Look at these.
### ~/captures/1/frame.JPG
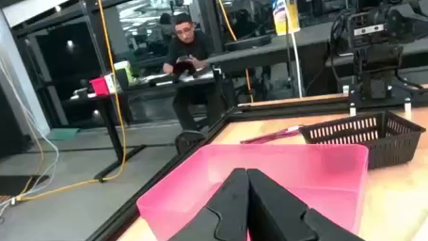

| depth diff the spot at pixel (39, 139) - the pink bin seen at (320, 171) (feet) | 12 |
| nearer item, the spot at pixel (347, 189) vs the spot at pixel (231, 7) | spot at pixel (347, 189) |
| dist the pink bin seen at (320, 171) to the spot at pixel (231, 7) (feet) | 10 |
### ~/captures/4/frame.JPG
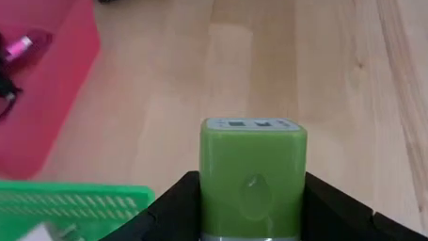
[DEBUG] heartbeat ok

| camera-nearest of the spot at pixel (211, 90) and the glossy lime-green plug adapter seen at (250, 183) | glossy lime-green plug adapter seen at (250, 183) |
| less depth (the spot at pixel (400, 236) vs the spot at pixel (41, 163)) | spot at pixel (400, 236) |
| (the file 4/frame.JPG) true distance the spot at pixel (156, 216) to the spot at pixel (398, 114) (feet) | 1 |
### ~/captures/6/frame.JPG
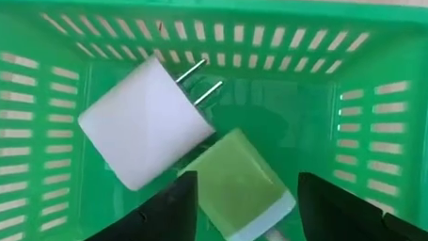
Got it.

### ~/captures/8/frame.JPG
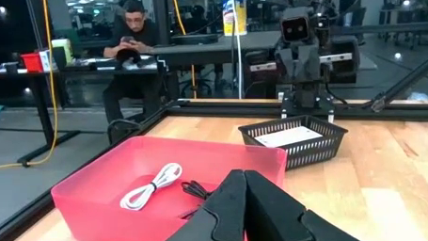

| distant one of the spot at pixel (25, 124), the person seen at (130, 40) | spot at pixel (25, 124) |
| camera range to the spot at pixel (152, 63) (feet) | 7 |
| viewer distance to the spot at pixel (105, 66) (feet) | 7 |
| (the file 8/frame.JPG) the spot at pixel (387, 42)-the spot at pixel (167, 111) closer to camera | spot at pixel (167, 111) |
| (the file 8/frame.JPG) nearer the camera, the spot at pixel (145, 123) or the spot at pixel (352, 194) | spot at pixel (352, 194) |
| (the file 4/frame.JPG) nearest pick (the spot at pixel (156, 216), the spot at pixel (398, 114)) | spot at pixel (156, 216) |
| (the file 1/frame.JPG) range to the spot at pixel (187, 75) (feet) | 7 |
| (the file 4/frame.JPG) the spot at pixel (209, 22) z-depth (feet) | 1 |
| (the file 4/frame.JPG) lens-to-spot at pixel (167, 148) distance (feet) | 1 |
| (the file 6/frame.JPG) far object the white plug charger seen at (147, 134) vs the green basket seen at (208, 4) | white plug charger |
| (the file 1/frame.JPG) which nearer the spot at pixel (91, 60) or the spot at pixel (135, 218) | spot at pixel (135, 218) |
